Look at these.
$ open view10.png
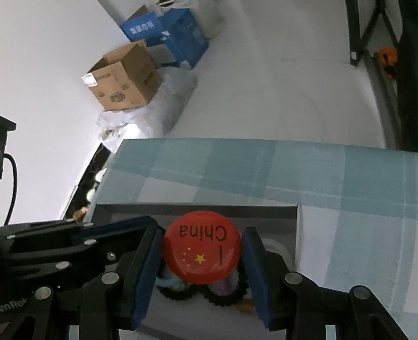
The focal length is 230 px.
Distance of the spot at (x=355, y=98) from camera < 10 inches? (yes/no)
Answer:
No.
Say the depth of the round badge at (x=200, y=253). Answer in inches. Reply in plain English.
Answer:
Measured from the camera, the round badge at (x=200, y=253) is 4.5 inches away.
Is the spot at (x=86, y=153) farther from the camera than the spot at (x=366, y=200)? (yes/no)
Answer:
Yes.
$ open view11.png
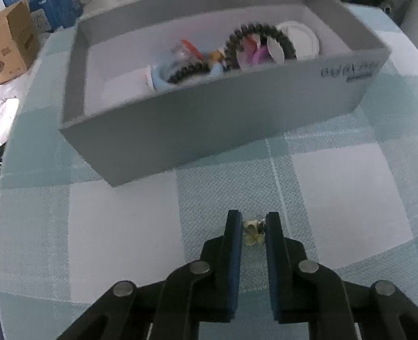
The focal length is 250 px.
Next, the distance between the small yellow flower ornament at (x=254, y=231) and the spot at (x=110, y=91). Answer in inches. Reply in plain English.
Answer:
The small yellow flower ornament at (x=254, y=231) and the spot at (x=110, y=91) sit about 5.6 inches from each other.
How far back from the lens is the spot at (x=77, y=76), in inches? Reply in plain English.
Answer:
The spot at (x=77, y=76) appears at a camera distance of 4.7 inches.
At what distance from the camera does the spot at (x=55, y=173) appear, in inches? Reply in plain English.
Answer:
In camera coordinates, the spot at (x=55, y=173) has a depth of 5.9 inches.
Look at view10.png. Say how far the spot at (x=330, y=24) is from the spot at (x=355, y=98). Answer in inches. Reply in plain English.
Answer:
Measured point to point, the spot at (x=330, y=24) and the spot at (x=355, y=98) are 22.8 inches apart.
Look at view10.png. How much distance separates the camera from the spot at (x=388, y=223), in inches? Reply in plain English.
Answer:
The picture puts the spot at (x=388, y=223) at a depth of 5.7 inches.
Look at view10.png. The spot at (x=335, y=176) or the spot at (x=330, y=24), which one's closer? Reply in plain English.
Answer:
When the spot at (x=330, y=24) and the spot at (x=335, y=176) are compared by distance to the camera, the closer is the spot at (x=335, y=176).
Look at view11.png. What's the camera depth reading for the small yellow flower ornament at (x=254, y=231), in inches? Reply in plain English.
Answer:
The z-distance from the camera to the small yellow flower ornament at (x=254, y=231) is 4.9 inches.
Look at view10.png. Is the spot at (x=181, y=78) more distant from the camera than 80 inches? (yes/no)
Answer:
No.
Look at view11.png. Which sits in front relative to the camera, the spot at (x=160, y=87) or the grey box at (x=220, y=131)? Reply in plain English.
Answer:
Between the spot at (x=160, y=87) and the grey box at (x=220, y=131), the one that comes first in depth is the grey box at (x=220, y=131).
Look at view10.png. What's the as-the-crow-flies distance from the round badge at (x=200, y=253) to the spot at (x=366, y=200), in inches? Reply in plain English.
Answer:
The actual distance between the round badge at (x=200, y=253) and the spot at (x=366, y=200) is close to 5.8 inches.
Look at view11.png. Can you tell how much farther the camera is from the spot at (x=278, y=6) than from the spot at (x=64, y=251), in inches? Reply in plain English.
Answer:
The distance from the camera to the spot at (x=278, y=6) exceeds that to the spot at (x=64, y=251) by 1.4 inches.
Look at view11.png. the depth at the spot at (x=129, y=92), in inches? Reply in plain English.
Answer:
From the lens, the spot at (x=129, y=92) is about 6.7 inches away.
